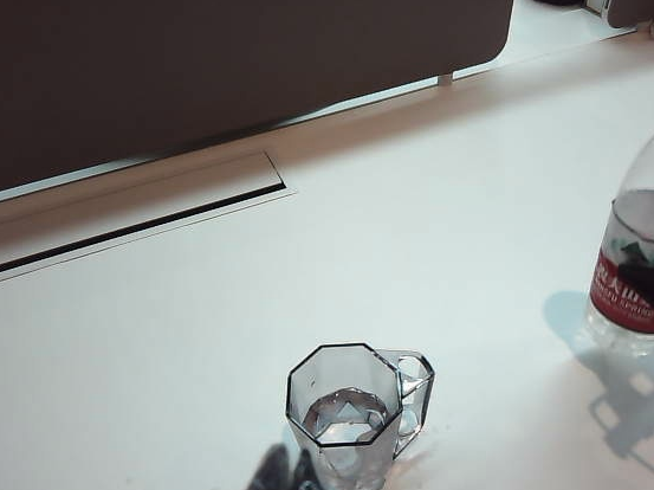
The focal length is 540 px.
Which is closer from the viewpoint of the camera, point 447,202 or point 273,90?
point 447,202

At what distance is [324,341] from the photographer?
1.697ft

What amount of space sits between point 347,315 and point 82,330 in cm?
26.8

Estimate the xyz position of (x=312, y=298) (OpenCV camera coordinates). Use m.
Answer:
(-0.015, 0.056, 0.558)

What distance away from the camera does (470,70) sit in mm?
888

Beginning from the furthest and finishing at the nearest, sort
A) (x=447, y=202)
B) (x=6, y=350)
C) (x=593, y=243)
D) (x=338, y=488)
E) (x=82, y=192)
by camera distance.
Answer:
(x=82, y=192) > (x=447, y=202) > (x=593, y=243) > (x=6, y=350) > (x=338, y=488)

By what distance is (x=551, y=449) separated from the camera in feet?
1.390

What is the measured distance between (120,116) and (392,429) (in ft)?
1.738

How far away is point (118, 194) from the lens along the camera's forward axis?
28.02 inches

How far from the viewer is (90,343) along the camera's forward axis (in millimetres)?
538

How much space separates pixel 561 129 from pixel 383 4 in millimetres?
298

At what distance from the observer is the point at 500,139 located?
0.739 metres

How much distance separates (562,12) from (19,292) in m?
1.023

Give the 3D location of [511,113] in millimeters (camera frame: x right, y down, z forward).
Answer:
(271, -194, 785)

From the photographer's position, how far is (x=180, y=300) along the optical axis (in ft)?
1.873

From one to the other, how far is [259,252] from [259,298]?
69 millimetres

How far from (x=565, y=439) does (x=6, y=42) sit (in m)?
0.665

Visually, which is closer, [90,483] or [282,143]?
[90,483]

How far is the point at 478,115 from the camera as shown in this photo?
78.7 cm

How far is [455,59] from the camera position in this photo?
2.693 ft

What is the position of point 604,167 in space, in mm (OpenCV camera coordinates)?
(354, -99, 678)

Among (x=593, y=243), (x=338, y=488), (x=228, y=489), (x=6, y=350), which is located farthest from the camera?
(x=593, y=243)

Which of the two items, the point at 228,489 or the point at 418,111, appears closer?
the point at 228,489
